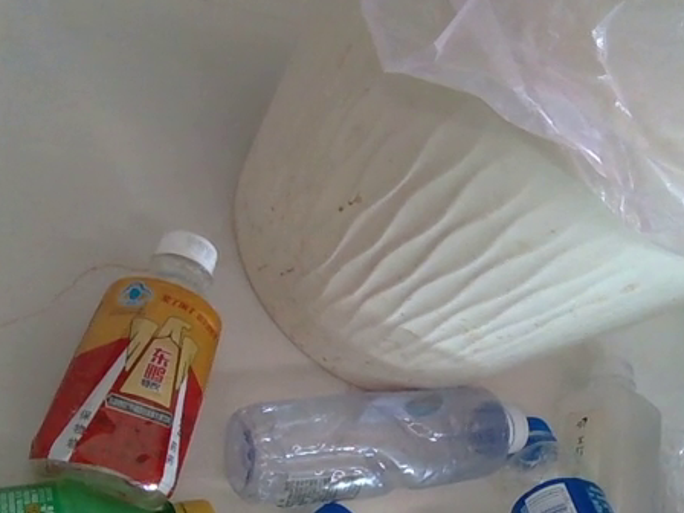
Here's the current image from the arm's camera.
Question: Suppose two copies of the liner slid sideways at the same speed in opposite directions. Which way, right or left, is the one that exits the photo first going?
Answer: Right

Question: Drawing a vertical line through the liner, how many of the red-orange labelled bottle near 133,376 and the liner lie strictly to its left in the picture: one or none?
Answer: One

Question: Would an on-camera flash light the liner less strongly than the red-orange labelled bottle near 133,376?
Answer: No

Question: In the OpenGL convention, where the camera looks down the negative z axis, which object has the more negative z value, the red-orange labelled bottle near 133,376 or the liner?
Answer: The red-orange labelled bottle

